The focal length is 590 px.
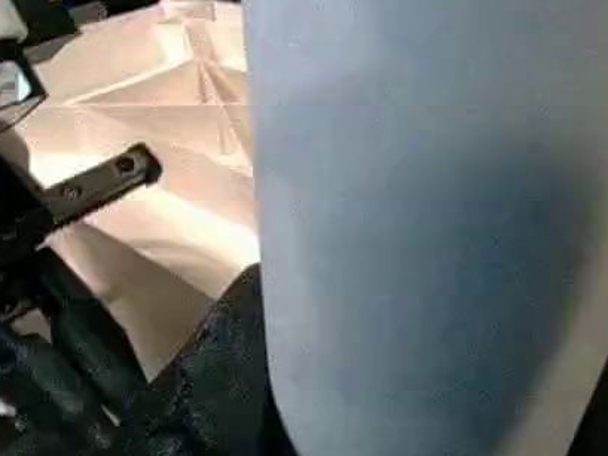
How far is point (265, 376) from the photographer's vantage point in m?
0.073

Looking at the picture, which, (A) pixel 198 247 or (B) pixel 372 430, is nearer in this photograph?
(B) pixel 372 430

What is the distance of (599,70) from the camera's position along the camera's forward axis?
0.143 feet

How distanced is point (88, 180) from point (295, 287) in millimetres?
174

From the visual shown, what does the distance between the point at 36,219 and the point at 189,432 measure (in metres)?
0.153

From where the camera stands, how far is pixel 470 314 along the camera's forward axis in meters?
0.053

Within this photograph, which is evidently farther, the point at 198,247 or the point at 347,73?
the point at 198,247

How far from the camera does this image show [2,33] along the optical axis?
155mm

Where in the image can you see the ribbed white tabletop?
[168, 161]

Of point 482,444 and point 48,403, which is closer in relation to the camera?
point 482,444

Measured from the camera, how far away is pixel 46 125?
47.6 centimetres

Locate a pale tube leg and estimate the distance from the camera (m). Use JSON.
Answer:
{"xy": [479, 187], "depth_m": 0.048}

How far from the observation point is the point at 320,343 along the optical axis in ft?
0.199

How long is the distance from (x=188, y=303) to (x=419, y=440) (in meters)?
0.214

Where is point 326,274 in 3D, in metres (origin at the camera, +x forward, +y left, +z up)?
(0.057, -0.002, -0.005)

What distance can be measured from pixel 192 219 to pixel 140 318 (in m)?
0.118

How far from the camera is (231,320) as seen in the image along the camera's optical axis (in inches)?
3.10

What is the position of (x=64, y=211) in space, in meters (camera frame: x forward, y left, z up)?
(0.205, 0.080, 0.005)

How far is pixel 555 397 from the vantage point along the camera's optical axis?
0.059 m
